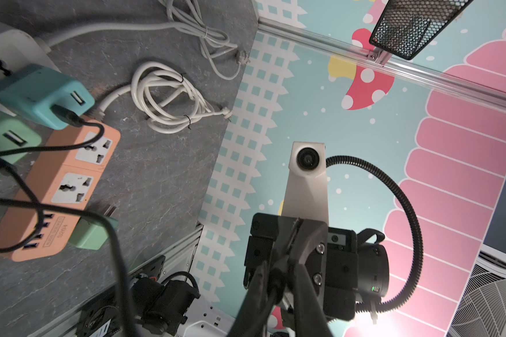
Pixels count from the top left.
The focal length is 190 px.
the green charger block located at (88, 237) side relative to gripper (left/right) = Left.
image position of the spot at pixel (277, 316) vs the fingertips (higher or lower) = Lower.
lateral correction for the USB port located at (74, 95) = Left.
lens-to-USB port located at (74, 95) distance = 0.167m.
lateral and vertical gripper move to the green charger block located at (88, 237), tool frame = Left: 0.268m / down: 0.116m.
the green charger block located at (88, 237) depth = 0.272m.
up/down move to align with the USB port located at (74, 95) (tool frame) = Up: 0.065m.
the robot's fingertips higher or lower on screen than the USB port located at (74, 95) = Lower.
